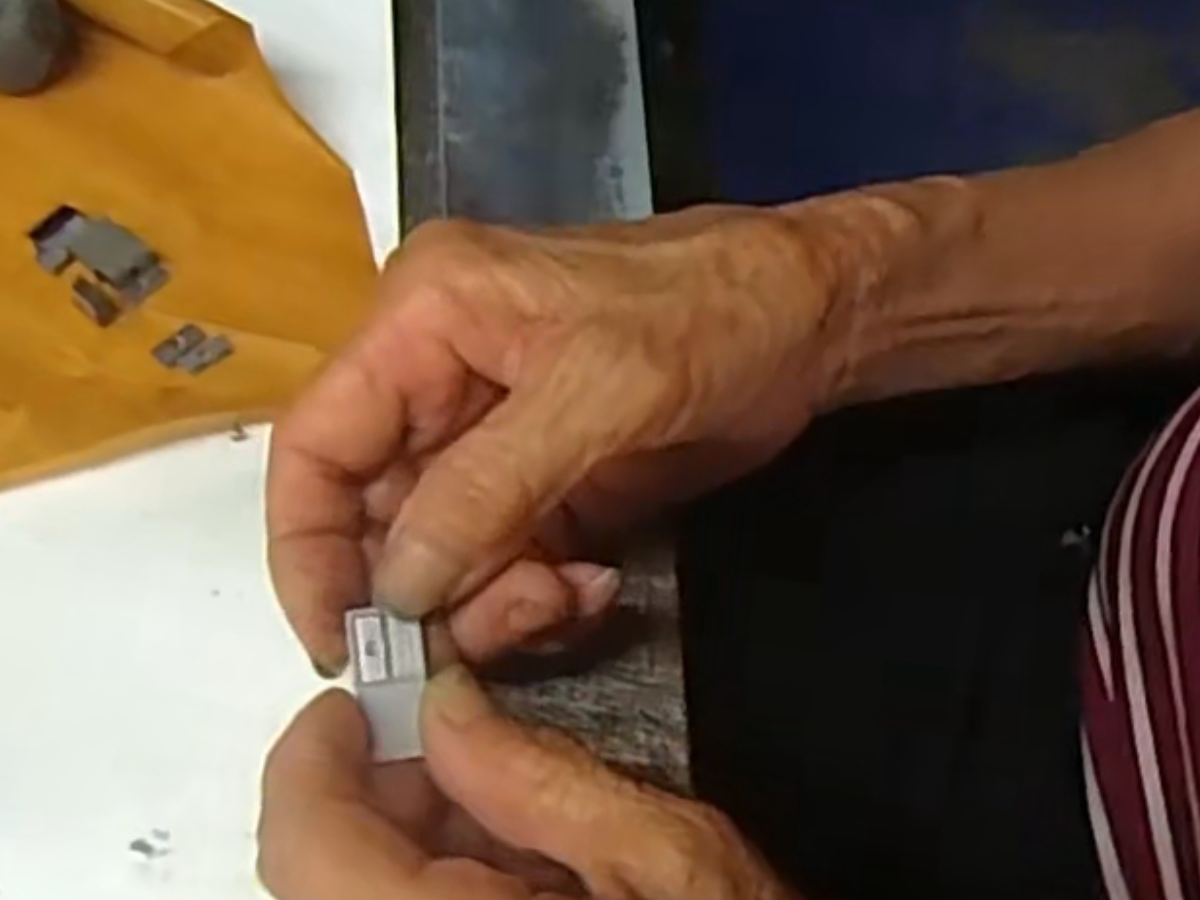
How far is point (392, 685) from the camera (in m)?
0.221
